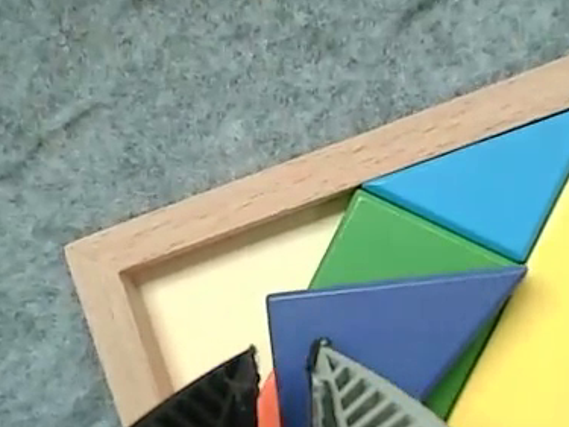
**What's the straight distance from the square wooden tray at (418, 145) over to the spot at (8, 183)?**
about 9.1 cm

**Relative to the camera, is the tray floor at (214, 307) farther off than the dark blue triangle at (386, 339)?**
yep

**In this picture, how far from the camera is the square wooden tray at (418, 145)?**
about 13.5 cm

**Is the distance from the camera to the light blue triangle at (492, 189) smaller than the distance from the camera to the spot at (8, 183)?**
yep

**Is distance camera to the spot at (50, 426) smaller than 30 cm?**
yep

